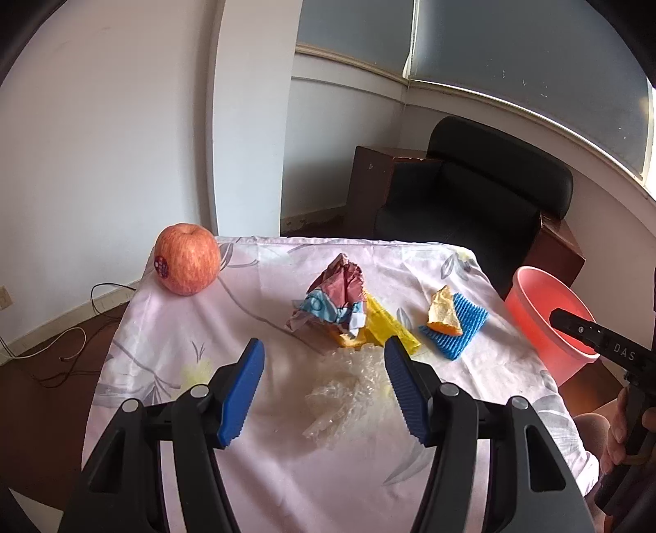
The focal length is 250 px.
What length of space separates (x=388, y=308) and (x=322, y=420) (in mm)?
173

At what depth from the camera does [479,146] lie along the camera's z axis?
973 mm

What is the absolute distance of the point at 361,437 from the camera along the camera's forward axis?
0.568 feet

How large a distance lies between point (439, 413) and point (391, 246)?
331 mm

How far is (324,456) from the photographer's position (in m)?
0.158

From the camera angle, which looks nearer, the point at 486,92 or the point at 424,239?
the point at 424,239

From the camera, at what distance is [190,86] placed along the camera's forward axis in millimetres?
567

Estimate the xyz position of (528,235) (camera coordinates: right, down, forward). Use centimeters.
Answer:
(89.6, -19.0, 84.2)

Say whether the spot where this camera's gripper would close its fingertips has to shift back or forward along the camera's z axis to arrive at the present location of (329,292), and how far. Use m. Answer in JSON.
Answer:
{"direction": "forward", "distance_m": 0.091}

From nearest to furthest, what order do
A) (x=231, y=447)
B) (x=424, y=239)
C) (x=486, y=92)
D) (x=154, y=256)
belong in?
(x=231, y=447) → (x=154, y=256) → (x=424, y=239) → (x=486, y=92)

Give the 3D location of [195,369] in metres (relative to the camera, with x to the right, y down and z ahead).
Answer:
(-0.118, 0.083, 0.197)

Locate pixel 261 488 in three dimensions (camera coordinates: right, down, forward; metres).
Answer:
(-0.046, 0.150, 0.128)

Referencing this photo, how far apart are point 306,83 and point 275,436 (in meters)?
1.286

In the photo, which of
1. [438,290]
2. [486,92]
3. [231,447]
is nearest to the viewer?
[231,447]

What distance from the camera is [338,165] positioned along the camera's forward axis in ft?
4.499

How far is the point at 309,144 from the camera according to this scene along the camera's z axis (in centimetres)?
117.1

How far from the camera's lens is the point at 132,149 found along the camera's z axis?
57.1cm

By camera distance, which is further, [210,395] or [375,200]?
[375,200]

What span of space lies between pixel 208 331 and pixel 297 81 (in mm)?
1159

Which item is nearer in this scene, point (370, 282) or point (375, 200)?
point (370, 282)

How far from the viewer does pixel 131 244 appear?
75.0 cm

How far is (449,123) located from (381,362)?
4.577 ft

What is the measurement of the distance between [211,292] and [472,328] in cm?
31.3

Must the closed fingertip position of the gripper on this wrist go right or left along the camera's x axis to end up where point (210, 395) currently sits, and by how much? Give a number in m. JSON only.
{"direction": "left", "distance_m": 0.039}

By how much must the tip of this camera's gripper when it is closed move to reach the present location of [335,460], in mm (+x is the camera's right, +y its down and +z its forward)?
(7, 104, 25)

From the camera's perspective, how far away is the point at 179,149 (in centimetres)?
68.8

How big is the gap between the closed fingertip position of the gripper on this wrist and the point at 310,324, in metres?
0.133
